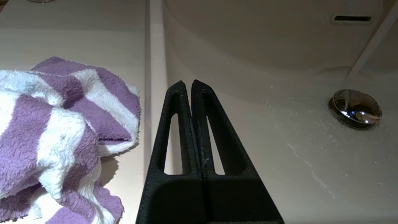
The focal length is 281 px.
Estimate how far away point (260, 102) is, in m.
0.384
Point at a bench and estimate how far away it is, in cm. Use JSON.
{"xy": [81, 26], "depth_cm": 40.2}
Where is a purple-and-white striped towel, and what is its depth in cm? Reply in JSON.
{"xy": [4, 146], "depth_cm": 17.6}
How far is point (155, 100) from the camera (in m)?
0.229
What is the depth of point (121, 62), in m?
0.353
